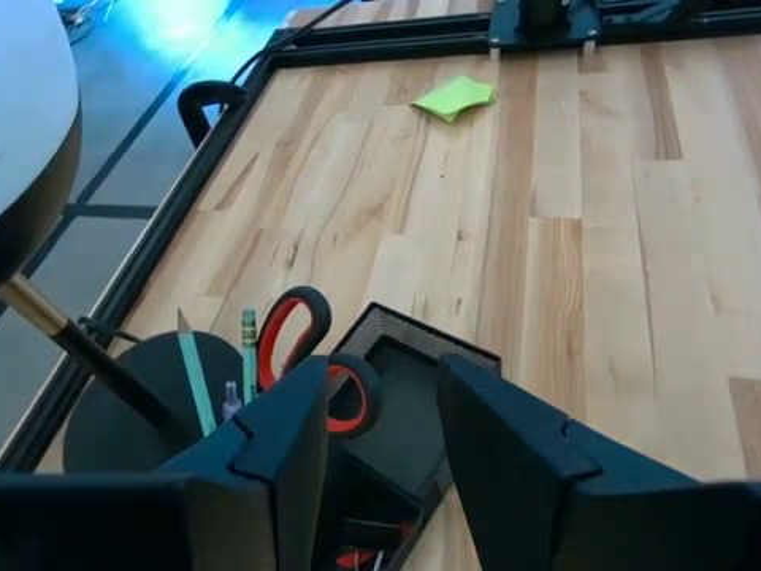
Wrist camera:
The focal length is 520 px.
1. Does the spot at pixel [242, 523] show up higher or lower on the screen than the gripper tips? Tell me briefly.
The spot at pixel [242, 523] is lower in the image.
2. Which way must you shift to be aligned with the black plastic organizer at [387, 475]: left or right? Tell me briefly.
Right, that's it.
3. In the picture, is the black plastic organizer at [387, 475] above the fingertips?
No.
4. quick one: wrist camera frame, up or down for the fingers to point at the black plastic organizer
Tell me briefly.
Needs to go down.
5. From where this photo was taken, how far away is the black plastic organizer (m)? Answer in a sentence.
The black plastic organizer sits about 0.341 meters away.
